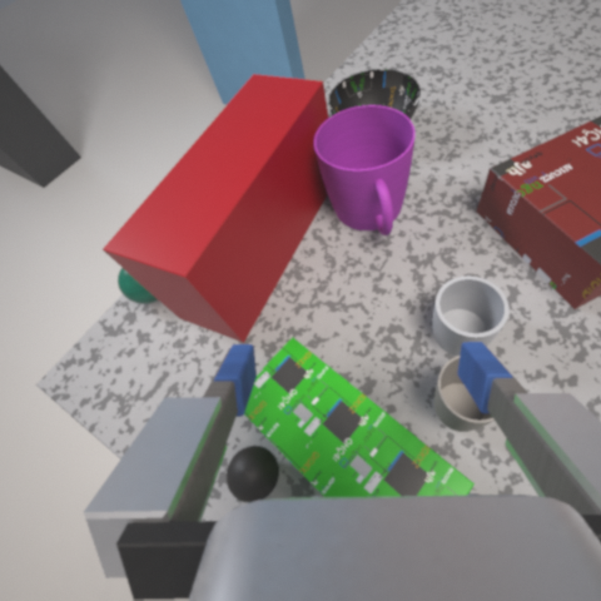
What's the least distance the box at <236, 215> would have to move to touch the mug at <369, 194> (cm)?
Approx. 0.5 cm.
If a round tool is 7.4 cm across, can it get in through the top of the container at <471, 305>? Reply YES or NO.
NO.
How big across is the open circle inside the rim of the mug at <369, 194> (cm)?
Approx. 9.3 cm.
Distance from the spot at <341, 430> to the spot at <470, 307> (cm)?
Approx. 16.9 cm.
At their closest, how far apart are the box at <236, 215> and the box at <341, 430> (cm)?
Approx. 6.3 cm.
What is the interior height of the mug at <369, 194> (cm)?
Approx. 8.8 cm.
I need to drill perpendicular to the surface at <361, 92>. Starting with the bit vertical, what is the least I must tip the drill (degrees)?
Approx. 64°.
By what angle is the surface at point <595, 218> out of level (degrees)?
Approx. 0°.
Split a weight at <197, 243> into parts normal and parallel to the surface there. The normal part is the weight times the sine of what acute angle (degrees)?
Approx. 89°.
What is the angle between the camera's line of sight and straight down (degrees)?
Approx. 33°.
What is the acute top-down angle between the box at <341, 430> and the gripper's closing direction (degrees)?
Approx. 42°.
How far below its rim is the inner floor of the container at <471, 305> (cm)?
Approx. 4.8 cm.
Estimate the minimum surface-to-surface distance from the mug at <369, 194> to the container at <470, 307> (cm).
Approx. 8.0 cm.
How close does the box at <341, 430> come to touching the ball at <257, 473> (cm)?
Approx. 0.8 cm.
